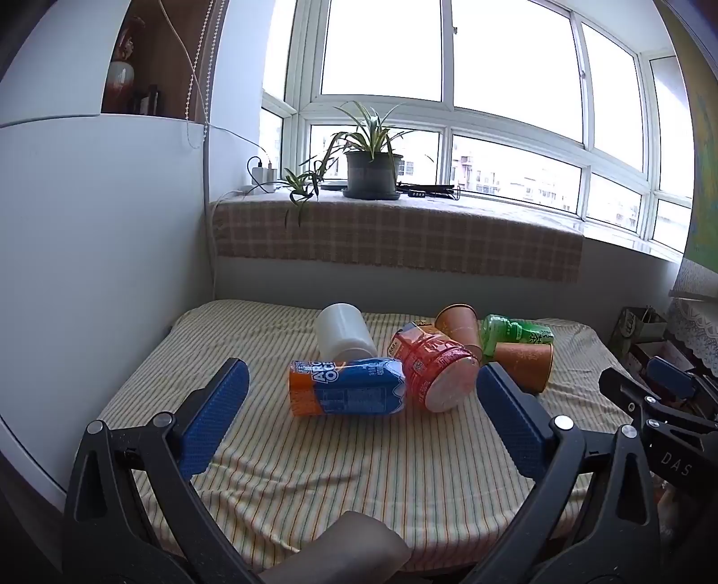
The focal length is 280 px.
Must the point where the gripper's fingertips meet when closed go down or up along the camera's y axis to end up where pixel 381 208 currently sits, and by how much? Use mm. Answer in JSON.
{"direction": "up", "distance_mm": 188}

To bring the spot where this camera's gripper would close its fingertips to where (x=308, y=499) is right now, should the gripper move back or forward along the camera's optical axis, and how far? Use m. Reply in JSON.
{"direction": "forward", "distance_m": 0.056}

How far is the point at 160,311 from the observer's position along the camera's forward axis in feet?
1.444

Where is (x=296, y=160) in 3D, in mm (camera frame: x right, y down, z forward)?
(-297, -579, 1185)

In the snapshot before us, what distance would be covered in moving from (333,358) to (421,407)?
0.398 ft

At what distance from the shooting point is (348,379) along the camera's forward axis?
0.268 meters

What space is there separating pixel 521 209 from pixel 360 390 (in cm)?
125.3

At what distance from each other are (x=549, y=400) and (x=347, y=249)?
471 millimetres

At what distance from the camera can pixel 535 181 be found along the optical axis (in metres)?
1.179

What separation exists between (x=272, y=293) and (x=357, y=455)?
466mm

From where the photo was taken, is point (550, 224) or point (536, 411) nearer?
point (536, 411)

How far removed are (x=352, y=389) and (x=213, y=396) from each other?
20.1 cm

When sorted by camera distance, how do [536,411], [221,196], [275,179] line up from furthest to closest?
[275,179] → [221,196] → [536,411]

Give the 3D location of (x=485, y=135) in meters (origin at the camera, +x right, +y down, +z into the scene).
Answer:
(0.608, -0.717, 1.102)

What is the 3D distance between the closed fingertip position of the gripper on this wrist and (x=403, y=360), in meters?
0.194

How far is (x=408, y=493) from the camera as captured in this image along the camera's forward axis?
0.645 ft

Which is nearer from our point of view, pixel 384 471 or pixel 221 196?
pixel 384 471

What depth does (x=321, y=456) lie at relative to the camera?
0.234m

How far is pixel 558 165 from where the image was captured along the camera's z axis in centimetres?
112.0

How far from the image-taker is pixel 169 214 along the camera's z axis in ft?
1.457

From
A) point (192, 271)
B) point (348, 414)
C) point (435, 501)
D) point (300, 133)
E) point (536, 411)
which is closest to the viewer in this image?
point (536, 411)

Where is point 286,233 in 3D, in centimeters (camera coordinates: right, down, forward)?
(-15.9, -10.8, 57.6)

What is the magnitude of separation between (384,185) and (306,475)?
0.598 meters

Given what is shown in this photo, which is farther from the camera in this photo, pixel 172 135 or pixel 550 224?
pixel 550 224

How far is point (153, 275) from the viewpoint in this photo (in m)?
0.415

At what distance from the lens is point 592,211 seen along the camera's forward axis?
1163 mm

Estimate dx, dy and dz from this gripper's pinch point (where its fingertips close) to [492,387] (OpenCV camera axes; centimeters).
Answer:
(5.0, 0.4, -4.0)
